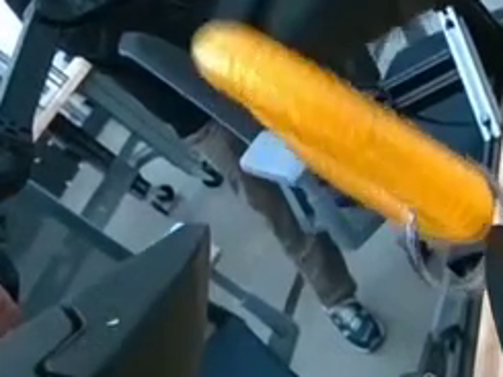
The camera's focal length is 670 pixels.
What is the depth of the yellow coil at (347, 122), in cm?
10.4
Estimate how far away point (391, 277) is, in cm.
201.7
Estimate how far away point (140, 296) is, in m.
0.078
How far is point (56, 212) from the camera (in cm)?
141.1
